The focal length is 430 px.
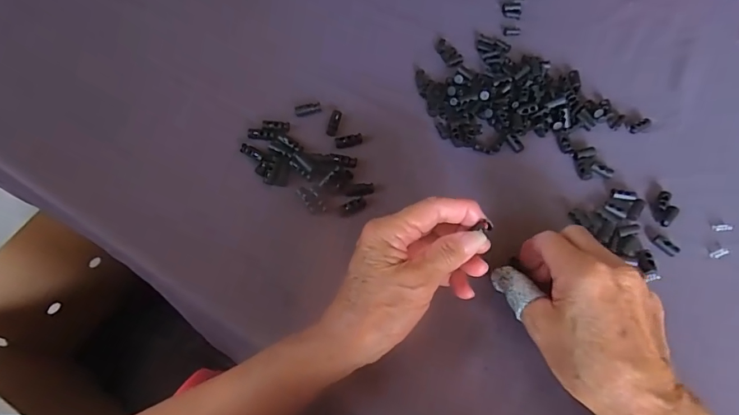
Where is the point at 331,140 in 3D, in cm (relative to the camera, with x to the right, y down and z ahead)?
(-3.5, -6.1, 38.9)

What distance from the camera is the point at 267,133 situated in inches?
15.26

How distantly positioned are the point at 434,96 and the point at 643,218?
0.680 feet

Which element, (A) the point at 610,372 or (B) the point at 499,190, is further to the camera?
(B) the point at 499,190

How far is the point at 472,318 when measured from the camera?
0.313 m

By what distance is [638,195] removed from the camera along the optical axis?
0.374 meters

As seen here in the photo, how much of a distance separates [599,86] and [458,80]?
0.459 feet

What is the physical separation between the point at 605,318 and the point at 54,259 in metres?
0.746

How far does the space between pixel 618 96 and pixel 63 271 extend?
2.637ft

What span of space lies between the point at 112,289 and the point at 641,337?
805mm

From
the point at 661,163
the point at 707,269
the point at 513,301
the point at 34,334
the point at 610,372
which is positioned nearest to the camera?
the point at 610,372

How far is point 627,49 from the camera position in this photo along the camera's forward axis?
45.2cm

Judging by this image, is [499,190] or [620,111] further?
[620,111]

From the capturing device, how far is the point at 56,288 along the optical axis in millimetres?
677

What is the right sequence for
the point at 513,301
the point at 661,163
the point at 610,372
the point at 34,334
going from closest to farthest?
the point at 610,372, the point at 513,301, the point at 661,163, the point at 34,334

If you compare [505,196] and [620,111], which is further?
[620,111]

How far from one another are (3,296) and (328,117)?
22.64 inches

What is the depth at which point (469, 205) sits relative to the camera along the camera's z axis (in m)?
0.283

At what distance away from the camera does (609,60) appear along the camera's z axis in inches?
17.48

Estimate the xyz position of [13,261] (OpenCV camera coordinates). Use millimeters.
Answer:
(-507, 77, 595)

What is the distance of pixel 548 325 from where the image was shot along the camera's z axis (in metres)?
0.273

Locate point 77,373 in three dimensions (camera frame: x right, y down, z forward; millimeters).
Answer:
(-518, 294, 742)

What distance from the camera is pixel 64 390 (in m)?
0.730
